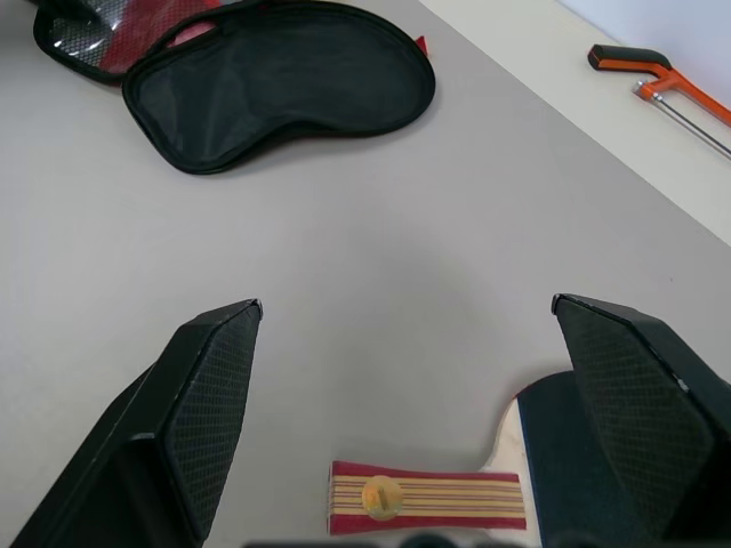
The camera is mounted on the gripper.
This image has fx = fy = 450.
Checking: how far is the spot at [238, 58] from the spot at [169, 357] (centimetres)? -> About 35.6 cm.
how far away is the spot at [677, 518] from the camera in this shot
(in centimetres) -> About 6.5 cm.
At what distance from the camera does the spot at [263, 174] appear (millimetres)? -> About 331 mm.
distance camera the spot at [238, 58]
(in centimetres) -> About 36.5 cm.
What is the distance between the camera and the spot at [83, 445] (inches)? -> About 2.3 in.
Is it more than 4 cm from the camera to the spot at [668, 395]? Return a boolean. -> True
